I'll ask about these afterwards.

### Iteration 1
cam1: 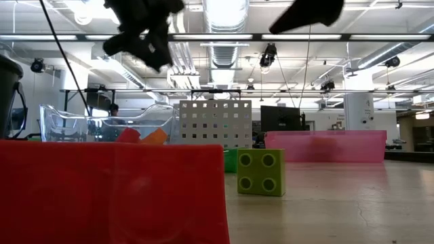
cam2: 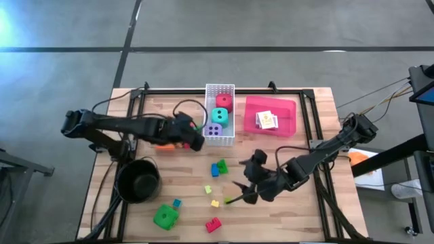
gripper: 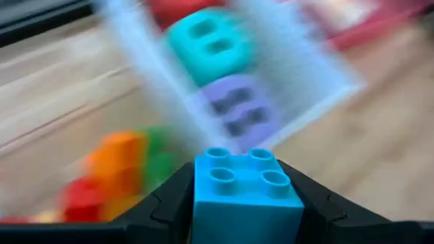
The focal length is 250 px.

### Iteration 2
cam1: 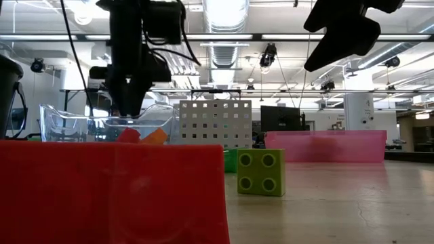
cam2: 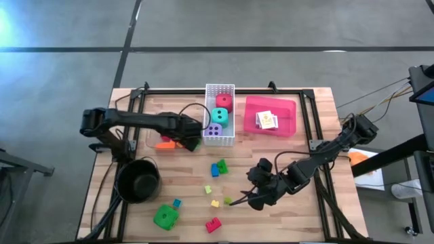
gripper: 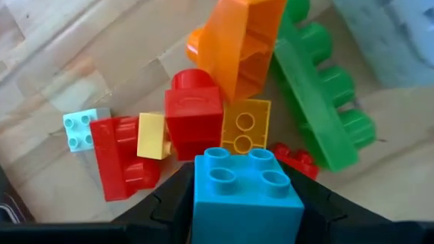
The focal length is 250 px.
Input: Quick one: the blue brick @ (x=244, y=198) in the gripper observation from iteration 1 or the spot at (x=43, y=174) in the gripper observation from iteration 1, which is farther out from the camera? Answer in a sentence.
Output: Of the spot at (x=43, y=174) in the gripper observation from iteration 1 and the blue brick @ (x=244, y=198) in the gripper observation from iteration 1, the camera is farther from the spot at (x=43, y=174) in the gripper observation from iteration 1.
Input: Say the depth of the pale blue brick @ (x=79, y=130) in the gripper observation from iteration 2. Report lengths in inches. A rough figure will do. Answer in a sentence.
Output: The pale blue brick @ (x=79, y=130) in the gripper observation from iteration 2 appears at a camera distance of 8 inches.
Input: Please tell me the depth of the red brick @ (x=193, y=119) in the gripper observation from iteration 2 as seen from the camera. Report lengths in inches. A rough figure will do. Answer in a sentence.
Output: The distance from the camera to the red brick @ (x=193, y=119) in the gripper observation from iteration 2 comes out to 5 inches.
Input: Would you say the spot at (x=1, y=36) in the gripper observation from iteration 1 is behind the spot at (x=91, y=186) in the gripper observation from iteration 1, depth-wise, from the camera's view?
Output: yes
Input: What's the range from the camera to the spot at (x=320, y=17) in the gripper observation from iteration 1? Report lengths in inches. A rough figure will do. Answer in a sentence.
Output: The range from the camera to the spot at (x=320, y=17) in the gripper observation from iteration 1 is 14 inches.
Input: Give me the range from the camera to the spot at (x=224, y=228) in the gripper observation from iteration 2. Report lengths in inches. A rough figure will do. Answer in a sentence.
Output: By my estimate, the spot at (x=224, y=228) in the gripper observation from iteration 2 is 3 inches from the camera.
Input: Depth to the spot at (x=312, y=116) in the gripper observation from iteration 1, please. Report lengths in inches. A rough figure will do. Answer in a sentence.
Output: From the lens, the spot at (x=312, y=116) in the gripper observation from iteration 1 is about 8 inches away.
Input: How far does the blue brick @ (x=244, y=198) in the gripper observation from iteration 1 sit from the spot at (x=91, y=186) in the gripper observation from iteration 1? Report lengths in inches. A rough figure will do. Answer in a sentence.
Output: The distance from the spot at (x=91, y=186) in the gripper observation from iteration 1 to the blue brick @ (x=244, y=198) in the gripper observation from iteration 1 is 8 inches.
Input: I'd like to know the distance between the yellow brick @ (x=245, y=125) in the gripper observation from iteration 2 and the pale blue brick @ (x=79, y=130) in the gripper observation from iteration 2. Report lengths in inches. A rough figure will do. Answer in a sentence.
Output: Taking depth into account, the yellow brick @ (x=245, y=125) in the gripper observation from iteration 2 and the pale blue brick @ (x=79, y=130) in the gripper observation from iteration 2 are 5 inches apart.
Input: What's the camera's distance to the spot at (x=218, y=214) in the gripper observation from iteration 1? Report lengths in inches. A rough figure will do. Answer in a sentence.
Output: The spot at (x=218, y=214) in the gripper observation from iteration 1 is at a depth of 3 inches.
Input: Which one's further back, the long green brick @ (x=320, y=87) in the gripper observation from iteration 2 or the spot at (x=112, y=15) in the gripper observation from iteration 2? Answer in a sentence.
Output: Of the long green brick @ (x=320, y=87) in the gripper observation from iteration 2 and the spot at (x=112, y=15) in the gripper observation from iteration 2, the one farther from the camera is the spot at (x=112, y=15) in the gripper observation from iteration 2.
